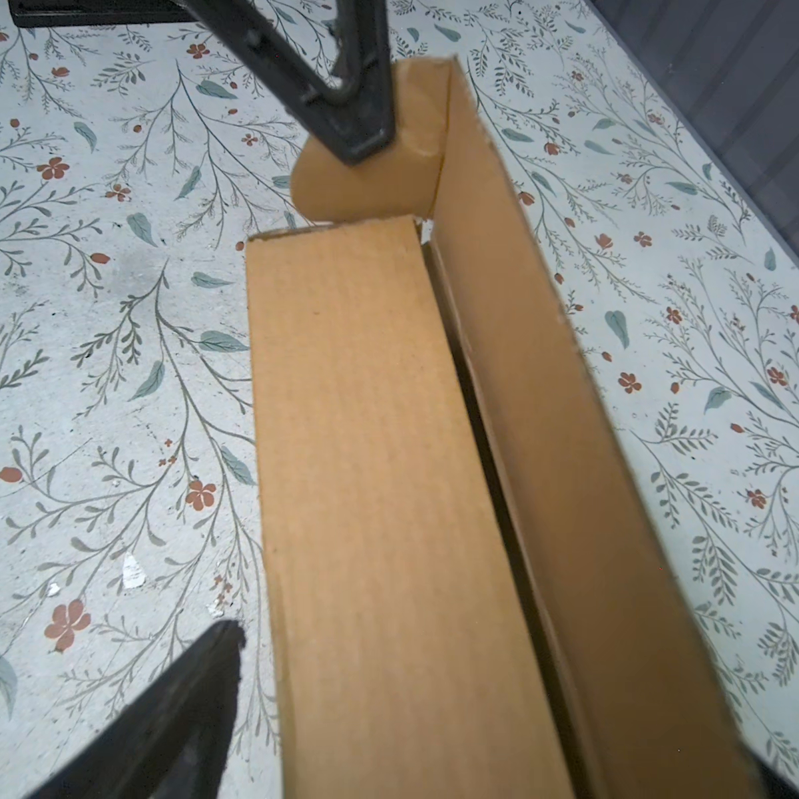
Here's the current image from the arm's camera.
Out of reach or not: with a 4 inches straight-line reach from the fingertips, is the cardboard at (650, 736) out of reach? Nope.
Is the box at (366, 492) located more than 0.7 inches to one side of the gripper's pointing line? Yep.
